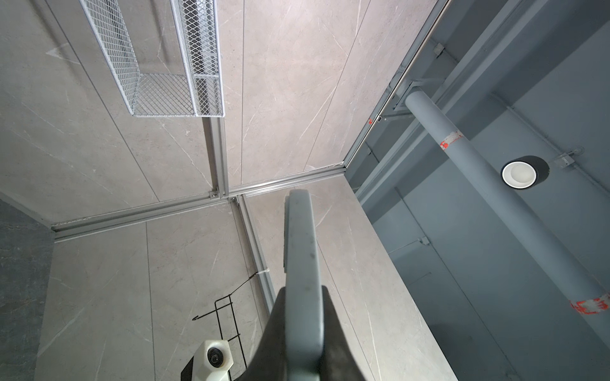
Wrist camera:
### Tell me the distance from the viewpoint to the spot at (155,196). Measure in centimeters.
~64.2 centimeters

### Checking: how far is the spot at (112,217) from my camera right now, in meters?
~0.620 meters

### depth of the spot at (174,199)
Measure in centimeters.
~68.5 centimeters

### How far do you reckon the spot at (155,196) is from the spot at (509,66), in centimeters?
~255.3 centimeters

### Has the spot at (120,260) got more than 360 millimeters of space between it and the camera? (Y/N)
Y

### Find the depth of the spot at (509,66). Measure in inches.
~68.2 inches

